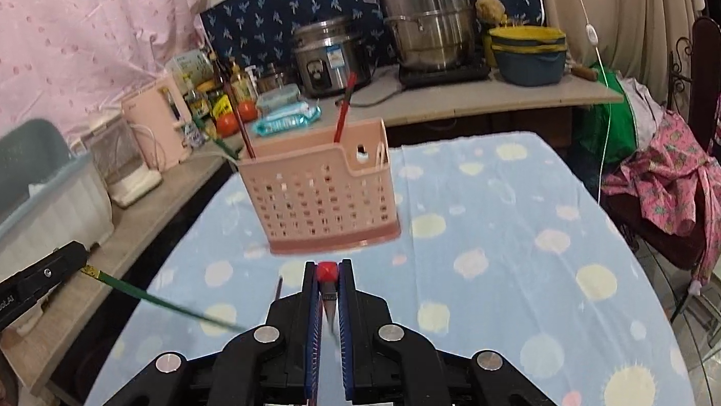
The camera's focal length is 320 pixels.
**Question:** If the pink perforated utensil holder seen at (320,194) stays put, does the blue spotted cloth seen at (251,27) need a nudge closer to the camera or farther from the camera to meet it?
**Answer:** closer

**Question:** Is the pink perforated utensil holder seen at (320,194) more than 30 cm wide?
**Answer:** No

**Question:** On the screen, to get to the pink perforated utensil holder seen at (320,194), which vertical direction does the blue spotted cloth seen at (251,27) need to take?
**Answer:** down

